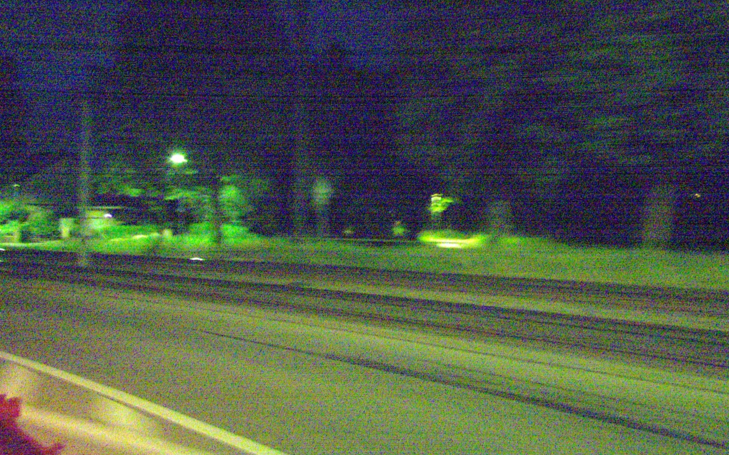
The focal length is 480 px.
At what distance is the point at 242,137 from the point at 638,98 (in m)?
15.2

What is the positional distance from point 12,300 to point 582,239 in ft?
81.6

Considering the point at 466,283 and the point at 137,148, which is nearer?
the point at 466,283

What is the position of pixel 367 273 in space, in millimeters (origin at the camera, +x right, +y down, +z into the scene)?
(96, 1356, 14601)

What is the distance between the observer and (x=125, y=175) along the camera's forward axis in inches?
954

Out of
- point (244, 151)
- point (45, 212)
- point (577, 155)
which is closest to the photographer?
point (577, 155)

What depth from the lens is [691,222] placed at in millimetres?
23617

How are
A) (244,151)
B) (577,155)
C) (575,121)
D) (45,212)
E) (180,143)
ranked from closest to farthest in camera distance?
(575,121) → (577,155) → (244,151) → (180,143) → (45,212)

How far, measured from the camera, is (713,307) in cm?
863

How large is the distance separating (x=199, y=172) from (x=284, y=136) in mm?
4846

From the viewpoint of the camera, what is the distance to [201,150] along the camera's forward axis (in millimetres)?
22212

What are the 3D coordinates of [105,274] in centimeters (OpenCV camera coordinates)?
(-822, 145, 1508)

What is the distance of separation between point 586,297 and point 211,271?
11567mm

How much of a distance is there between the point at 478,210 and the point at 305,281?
36260mm

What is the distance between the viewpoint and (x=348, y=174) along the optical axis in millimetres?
27862

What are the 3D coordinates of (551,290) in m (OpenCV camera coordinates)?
(4.33, 1.43, 11.43)

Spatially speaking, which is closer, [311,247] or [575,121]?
[575,121]

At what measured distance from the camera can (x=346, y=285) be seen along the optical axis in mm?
12982

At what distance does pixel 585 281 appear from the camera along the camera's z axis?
12.4 meters

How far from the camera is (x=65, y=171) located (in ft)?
186

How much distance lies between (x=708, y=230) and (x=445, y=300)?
18.8 meters

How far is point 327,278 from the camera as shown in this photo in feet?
49.6

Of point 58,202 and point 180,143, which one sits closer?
point 180,143
